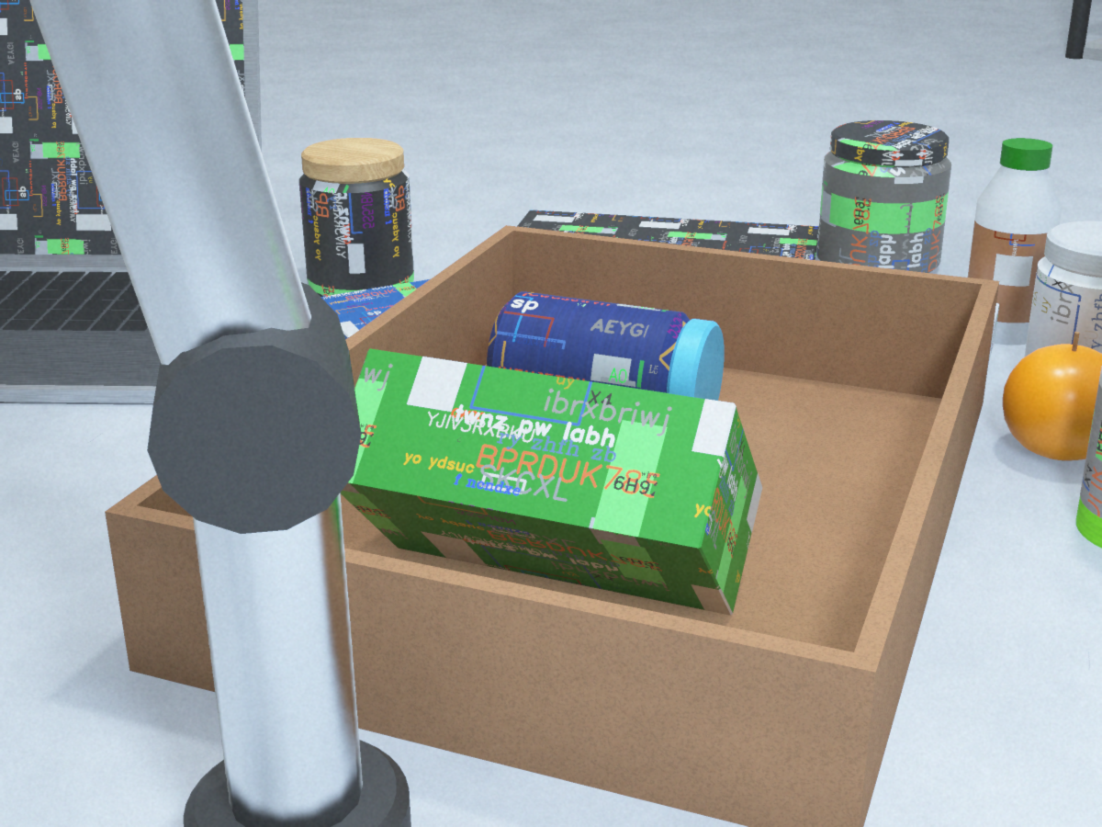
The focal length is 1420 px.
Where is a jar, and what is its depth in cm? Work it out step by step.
Pixel: (355, 215)
Edges: (302, 219), (410, 211)
Apparent span = sqrt((410 - 302)^2 + (219 - 211)^2) = 108 px
Physical span ≈ 7.3 cm
Distance from the camera = focal length * physical span / apparent span = 1420 * 7.3 / 108 = 96.0 cm
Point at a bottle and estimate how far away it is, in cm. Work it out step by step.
Pixel: (1015, 232)
Edges: (998, 344), (1029, 138)
Apparent span = sqrt((1029 - 998)^2 + (344 - 138)^2) = 208 px
Physical span ≈ 12.9 cm
Distance from the camera = focal length * physical span / apparent span = 1420 * 12.9 / 208 = 88.1 cm
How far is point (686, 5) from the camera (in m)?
2.155
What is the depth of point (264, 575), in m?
0.404
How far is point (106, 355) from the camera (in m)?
0.867
